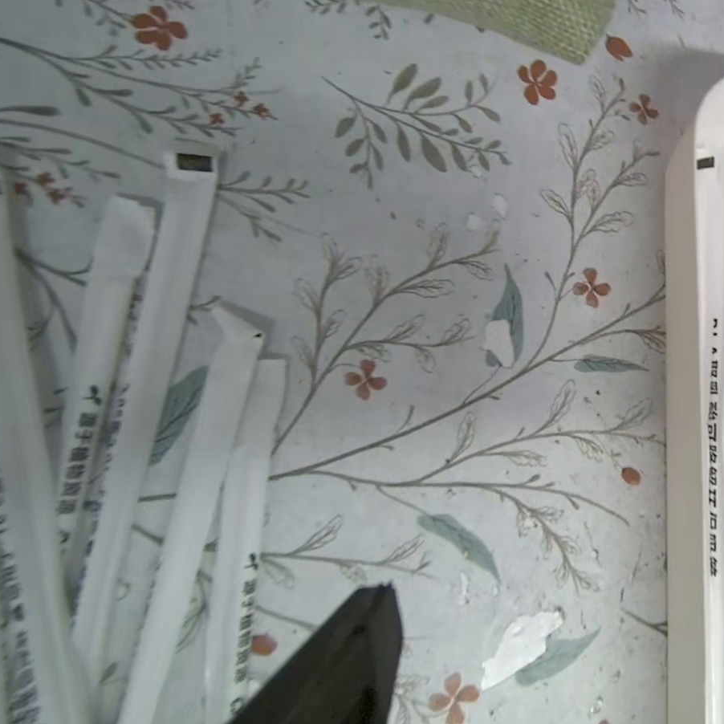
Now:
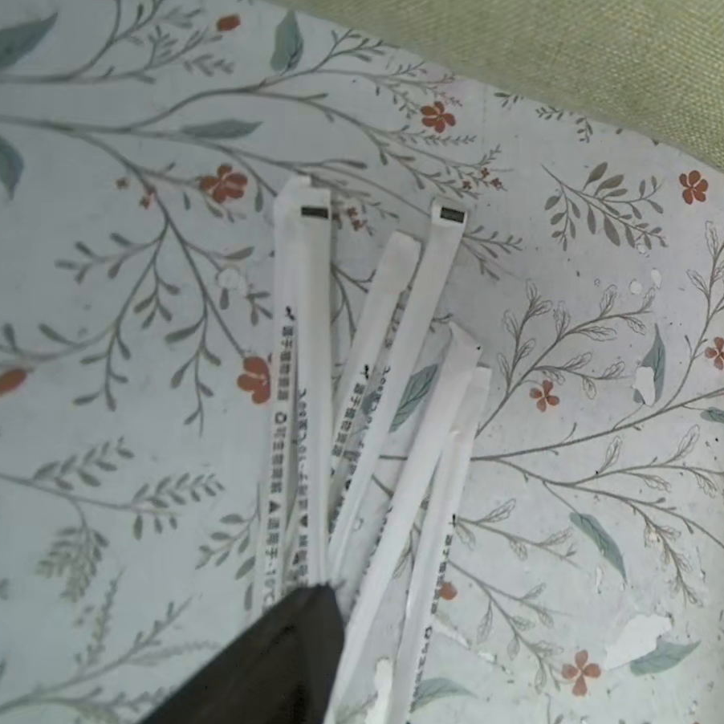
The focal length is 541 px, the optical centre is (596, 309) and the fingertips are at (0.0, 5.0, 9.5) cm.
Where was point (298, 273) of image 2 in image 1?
out of view
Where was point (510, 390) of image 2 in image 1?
[317, 381]
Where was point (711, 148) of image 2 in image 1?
[518, 18]
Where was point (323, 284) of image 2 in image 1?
[4, 288]
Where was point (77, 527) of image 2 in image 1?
out of view
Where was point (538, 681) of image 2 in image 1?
[400, 722]
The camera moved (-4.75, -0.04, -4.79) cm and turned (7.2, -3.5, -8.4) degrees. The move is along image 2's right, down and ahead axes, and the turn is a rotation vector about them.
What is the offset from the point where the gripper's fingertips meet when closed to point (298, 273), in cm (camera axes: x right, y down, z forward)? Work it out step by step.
In image 1: out of view, so can't triangulate
Depth: about 20.4 cm
Right of the camera = (x - centre x) * depth / focal length = (298 - 596) * 20.4 / 541 = -11.2 cm
Down from the camera = (y - centre y) * depth / focal length = (273 - 309) * 20.4 / 541 = -1.4 cm
Offset = (right, down, depth) - fingertips = (-11.2, -1.4, 20.4) - (0.0, 5.0, 9.5) = (-11.2, -6.4, 10.9) cm
Between the fingers? no
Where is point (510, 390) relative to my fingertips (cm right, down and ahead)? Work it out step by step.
In image 1: (317, 381)
Lens distortion: small
With the camera's turn undone = (317, 381) rotated by (-7.2, 3.5, 8.4) degrees = (340, 409)
Shift in x = 340 - 510 = -170 px
Pixels from centre = 340 - 596 = -256 px
Depth = (focal length * move right - pixels from centre * move ahead) / shift = (541 * (-4.75) - (-256) * (-4.79)) / (-170) = (-2569.75 - 1226.24) / (-170) = -3795.99 / (-170) = 22.3 cm
Right of the camera: about -3.5 cm
Down from the camera: about 3.2 cm
Offset = (right, down, depth) - fingertips = (-3.5, 3.2, 22.3) - (0.0, 5.0, 9.5) = (-3.5, -1.8, 12.8) cm
Between the fingers? no
